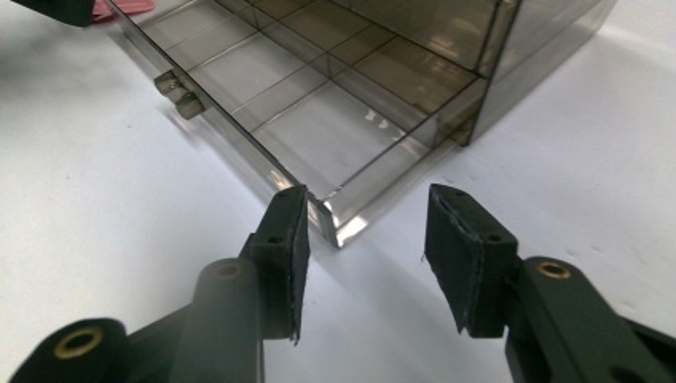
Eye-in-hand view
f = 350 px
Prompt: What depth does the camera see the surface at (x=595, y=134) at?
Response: 16.4 centimetres

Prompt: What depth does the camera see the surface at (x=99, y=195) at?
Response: 16.1 centimetres

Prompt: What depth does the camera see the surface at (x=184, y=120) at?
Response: 18.6 centimetres

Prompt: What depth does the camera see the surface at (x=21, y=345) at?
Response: 12.5 centimetres

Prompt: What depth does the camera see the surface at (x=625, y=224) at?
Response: 13.7 centimetres

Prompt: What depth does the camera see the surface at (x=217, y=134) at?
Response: 17.8 centimetres

